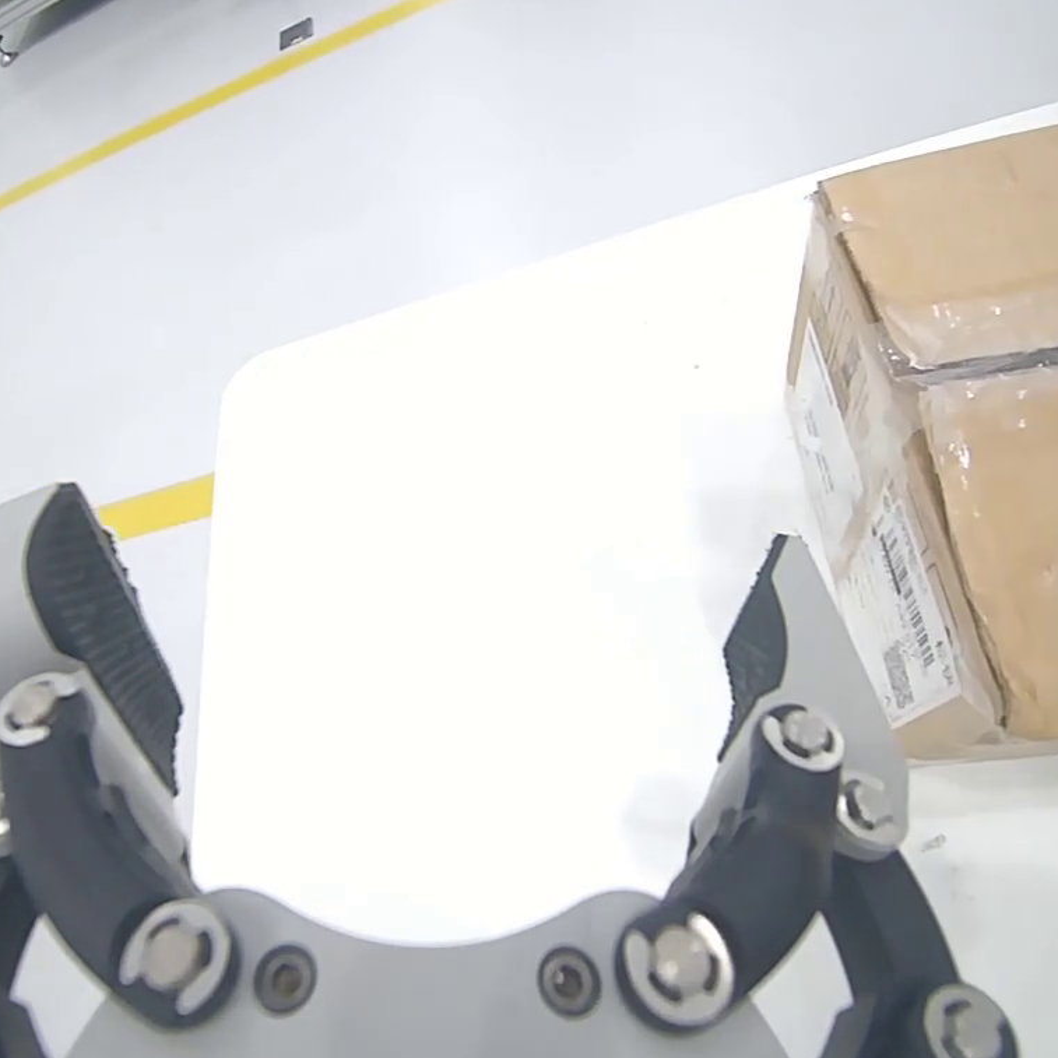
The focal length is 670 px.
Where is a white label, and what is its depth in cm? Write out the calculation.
Location: (888, 603)
Opposite edges: (867, 528), (925, 712)
Apparent size = √((925 - 867)² + (712 - 528)²) = 193 px
Real size ≈ 8.0 cm
Distance from the camera = focal length × real size / apparent size = 670 × 8.0 / 193 = 27.8 cm
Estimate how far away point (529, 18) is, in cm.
169.0
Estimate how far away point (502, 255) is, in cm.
139.0
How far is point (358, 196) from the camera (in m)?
1.62
